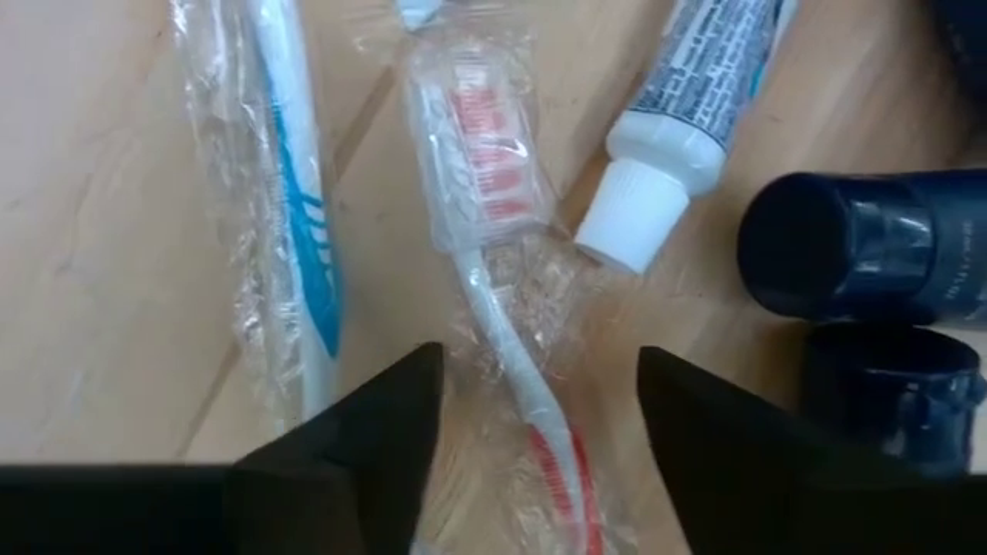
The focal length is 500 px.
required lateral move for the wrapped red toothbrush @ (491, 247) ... Left
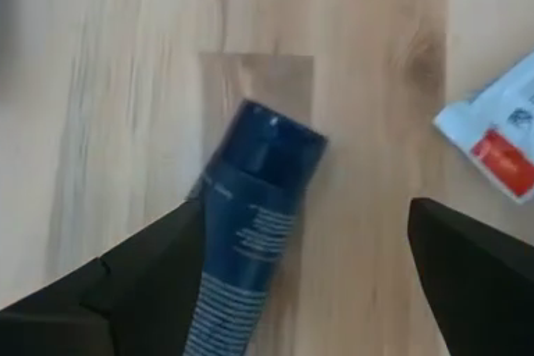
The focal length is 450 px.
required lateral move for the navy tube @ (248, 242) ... Left
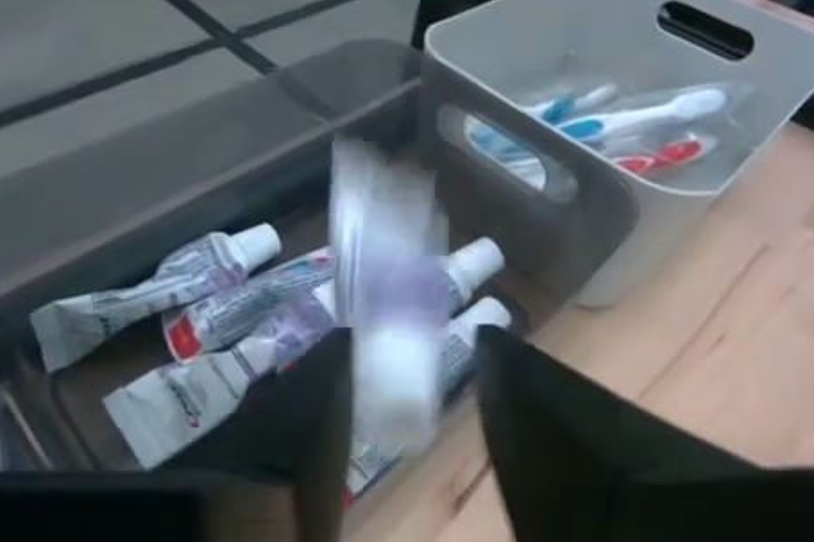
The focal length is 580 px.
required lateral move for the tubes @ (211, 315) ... Left
